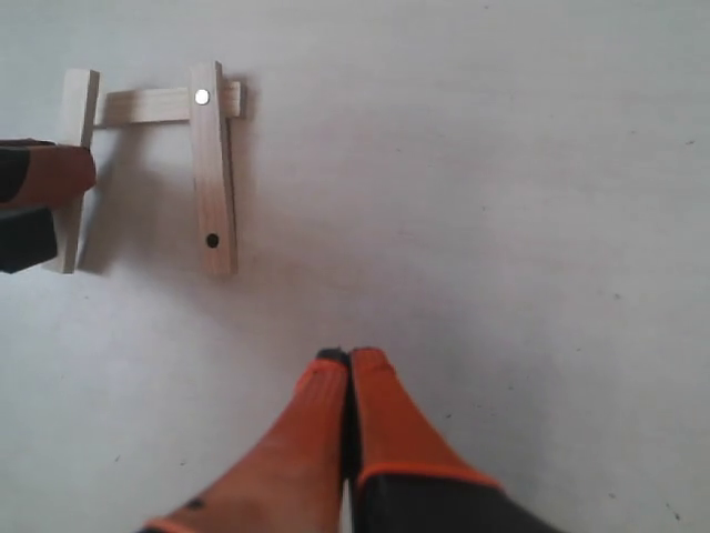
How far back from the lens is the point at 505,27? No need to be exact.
Around 25 centimeters

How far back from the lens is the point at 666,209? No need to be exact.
Around 23 centimeters

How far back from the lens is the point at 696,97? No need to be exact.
Around 23 centimeters

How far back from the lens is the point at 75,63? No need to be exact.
Around 33 centimeters

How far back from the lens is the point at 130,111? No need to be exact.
Around 30 centimeters

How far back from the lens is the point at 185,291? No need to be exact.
Around 29 centimeters

